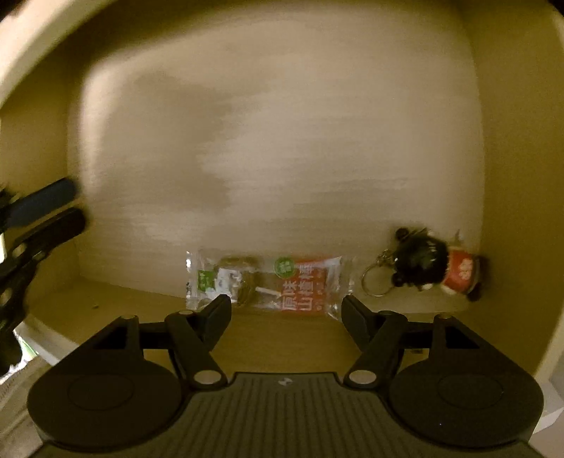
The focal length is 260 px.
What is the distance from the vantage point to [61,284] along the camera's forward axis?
0.180m

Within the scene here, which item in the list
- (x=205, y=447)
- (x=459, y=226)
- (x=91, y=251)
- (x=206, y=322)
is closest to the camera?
(x=205, y=447)

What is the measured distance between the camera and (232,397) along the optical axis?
1.97 inches

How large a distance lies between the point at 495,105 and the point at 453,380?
147 mm

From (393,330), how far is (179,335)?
7.1 centimetres

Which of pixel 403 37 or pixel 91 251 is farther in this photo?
pixel 91 251

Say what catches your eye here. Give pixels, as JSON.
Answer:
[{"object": "packet", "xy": [271, 280]}, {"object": "drawer", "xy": [474, 148]}]

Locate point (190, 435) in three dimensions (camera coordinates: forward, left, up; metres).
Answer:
(0.038, 0.018, -0.036)

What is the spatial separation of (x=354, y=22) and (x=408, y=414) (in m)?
0.191

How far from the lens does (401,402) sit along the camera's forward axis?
46 millimetres

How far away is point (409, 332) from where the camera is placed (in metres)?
0.080

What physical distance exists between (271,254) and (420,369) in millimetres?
117

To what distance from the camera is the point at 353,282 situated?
0.157 m

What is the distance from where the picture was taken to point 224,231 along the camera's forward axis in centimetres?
16.6

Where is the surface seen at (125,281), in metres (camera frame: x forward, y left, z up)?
(0.194, 0.138, -0.031)

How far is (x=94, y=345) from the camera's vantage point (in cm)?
6.1

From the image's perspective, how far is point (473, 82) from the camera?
0.360ft

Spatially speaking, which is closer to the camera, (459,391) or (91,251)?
(459,391)
